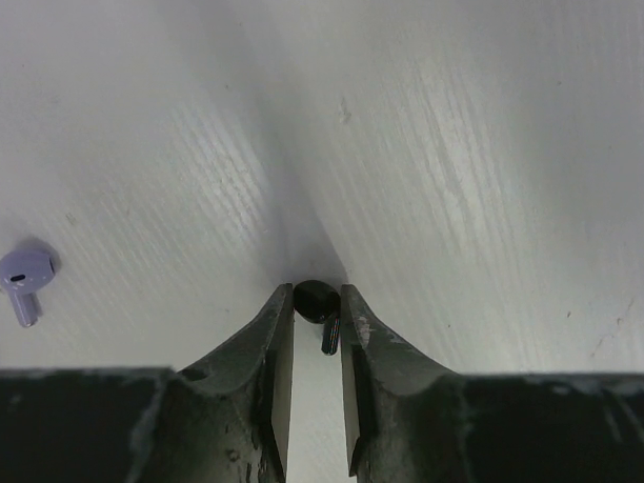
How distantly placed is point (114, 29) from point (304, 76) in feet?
0.184

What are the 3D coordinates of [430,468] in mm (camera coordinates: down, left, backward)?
(20, -9, -35)

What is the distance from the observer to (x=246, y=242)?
0.470ft

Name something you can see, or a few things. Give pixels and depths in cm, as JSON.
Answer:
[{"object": "lilac earbud", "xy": [24, 278], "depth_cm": 13.8}, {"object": "black earbud", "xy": [313, 297], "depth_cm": 14.5}]

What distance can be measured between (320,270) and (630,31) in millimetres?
119

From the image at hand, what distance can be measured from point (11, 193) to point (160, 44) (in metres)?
0.073

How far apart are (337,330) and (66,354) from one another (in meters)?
0.109

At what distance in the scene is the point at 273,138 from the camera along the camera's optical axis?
5.08 inches

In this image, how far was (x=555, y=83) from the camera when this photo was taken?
4.83 inches

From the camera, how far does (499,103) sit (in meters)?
0.125

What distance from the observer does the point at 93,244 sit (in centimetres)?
14.4

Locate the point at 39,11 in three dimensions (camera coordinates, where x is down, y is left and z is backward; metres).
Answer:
(-0.065, 0.080, -0.115)

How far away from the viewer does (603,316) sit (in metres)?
0.156

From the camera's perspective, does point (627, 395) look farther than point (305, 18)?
No

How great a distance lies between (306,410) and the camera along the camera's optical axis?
0.576ft

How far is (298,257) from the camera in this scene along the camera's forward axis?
0.478 feet

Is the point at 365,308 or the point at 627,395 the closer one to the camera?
the point at 627,395

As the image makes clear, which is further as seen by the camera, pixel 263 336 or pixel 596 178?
pixel 596 178
